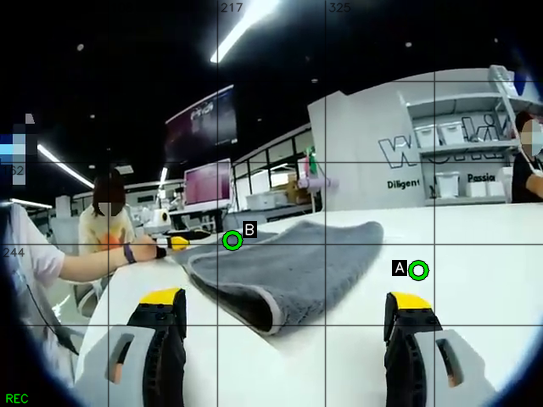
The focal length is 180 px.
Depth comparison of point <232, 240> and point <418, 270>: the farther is point <232, 240>.
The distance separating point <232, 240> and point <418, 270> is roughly 469 mm.
